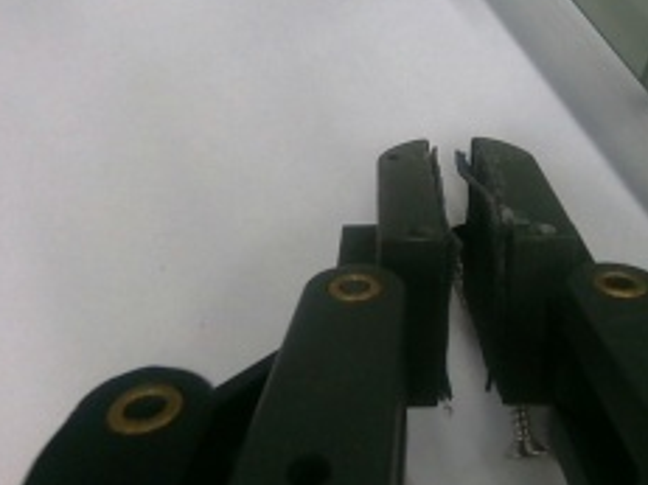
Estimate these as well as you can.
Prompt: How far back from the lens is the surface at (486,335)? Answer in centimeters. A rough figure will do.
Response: It's about 8 centimeters away.

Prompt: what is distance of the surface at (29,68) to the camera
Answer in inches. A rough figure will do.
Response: Approximately 6 inches.

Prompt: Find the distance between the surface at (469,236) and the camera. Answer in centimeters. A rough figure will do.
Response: It's about 9 centimeters away.

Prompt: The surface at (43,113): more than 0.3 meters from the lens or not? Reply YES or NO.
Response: NO.

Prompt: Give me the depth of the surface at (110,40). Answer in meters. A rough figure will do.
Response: 0.14 meters from the camera.

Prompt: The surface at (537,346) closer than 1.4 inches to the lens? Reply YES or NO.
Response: NO.

